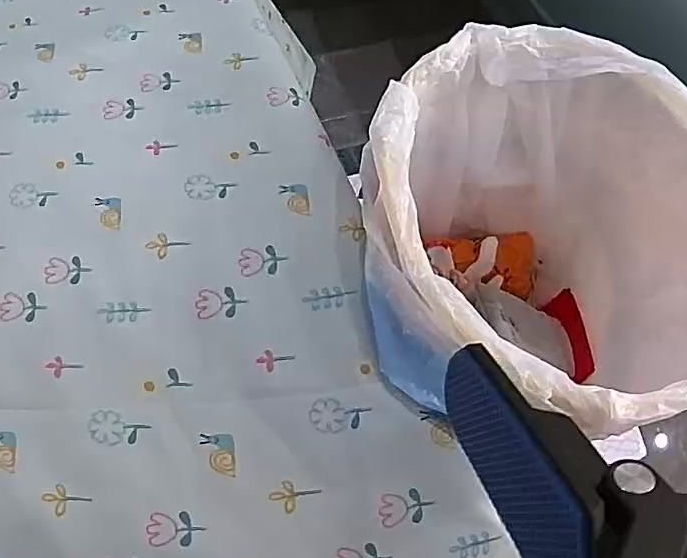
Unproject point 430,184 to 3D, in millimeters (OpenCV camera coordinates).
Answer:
(65, -67, 446)

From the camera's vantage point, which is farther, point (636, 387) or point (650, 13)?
point (650, 13)

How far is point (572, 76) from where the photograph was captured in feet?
1.241

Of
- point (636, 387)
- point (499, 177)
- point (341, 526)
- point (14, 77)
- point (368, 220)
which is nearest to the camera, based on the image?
point (341, 526)

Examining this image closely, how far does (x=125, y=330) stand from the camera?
279 millimetres

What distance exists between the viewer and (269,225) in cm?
31.4

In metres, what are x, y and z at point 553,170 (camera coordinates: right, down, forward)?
(0.163, -0.076, 0.449)

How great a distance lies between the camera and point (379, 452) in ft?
0.886

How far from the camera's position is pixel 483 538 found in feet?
0.850

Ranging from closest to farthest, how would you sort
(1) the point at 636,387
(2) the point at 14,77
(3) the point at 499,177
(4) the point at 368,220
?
(4) the point at 368,220
(2) the point at 14,77
(1) the point at 636,387
(3) the point at 499,177

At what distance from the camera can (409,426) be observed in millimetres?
277

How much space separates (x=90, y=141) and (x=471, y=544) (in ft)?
0.956

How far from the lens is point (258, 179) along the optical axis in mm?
326

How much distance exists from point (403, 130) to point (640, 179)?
0.215m

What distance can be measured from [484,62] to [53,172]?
268 mm

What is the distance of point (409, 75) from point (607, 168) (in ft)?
0.634

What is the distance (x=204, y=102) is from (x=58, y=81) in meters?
0.097

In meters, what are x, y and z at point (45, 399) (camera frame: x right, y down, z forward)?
(-0.133, 0.060, 0.257)

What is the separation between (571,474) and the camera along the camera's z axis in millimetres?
86

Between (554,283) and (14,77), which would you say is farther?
(554,283)

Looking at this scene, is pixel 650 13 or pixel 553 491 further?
pixel 650 13

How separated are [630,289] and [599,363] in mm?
62

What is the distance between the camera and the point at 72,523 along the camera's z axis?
23.4cm
